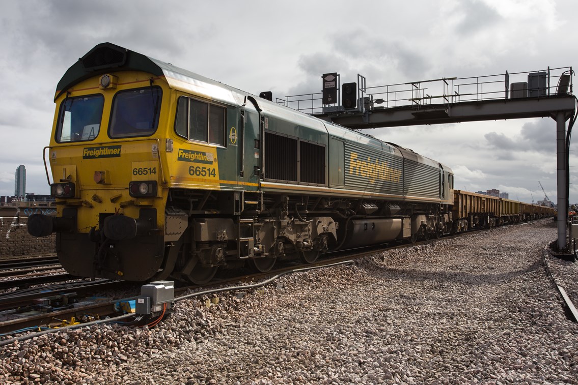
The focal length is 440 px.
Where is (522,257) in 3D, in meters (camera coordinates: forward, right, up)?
(14.70, 7.79, -2.16)

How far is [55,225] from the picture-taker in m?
7.16

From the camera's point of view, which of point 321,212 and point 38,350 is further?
point 321,212

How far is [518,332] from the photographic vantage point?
5.87 meters

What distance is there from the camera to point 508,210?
41.0m

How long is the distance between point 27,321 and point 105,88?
3921mm

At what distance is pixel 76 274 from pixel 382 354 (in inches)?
205

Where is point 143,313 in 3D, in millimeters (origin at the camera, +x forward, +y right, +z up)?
(5504, -1823, -1517)

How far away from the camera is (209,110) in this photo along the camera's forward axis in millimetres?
7504

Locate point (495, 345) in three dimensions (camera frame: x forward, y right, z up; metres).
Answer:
(5.27, 2.47, -1.84)

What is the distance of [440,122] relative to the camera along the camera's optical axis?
1830cm

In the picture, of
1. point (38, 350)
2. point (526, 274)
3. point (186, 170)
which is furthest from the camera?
point (526, 274)

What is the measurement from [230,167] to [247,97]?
1677 mm

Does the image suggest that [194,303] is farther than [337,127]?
No

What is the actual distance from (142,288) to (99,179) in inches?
91.1

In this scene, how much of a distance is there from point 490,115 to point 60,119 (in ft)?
49.5

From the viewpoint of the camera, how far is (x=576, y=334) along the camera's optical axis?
5598mm

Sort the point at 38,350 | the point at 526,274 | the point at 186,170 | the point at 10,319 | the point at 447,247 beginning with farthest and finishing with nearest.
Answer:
1. the point at 447,247
2. the point at 526,274
3. the point at 186,170
4. the point at 10,319
5. the point at 38,350

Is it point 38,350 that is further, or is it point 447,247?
point 447,247

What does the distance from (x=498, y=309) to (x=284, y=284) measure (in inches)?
148

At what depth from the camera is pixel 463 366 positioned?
461cm

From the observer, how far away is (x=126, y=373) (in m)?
4.49

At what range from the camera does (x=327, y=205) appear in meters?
11.4
